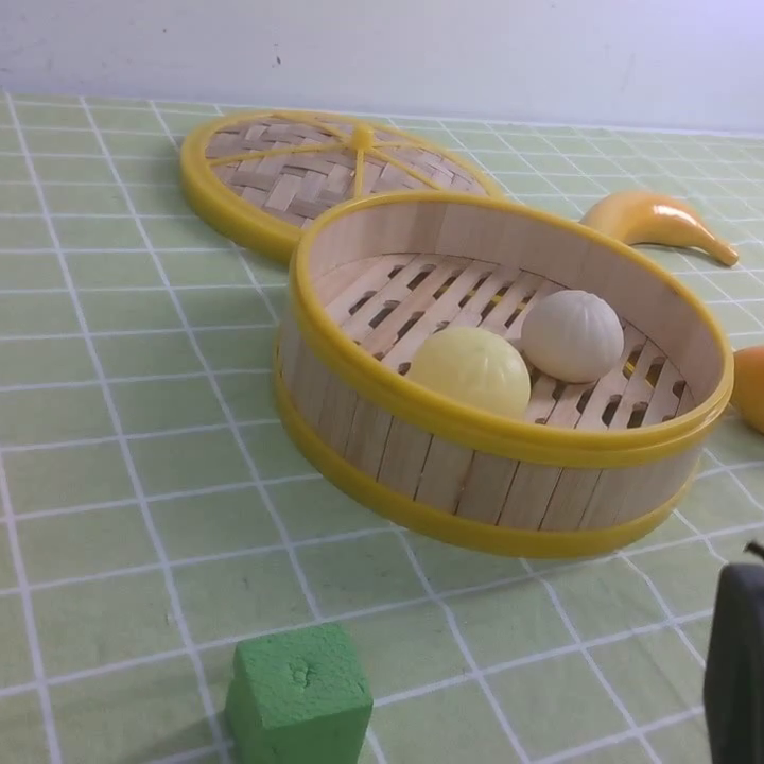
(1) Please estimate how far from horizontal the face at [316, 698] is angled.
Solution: approximately 1 degree
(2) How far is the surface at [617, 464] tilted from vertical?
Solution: approximately 2 degrees
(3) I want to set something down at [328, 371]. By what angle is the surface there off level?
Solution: approximately 88 degrees
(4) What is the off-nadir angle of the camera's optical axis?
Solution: approximately 56 degrees
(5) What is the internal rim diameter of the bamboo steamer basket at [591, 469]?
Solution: approximately 21.2cm
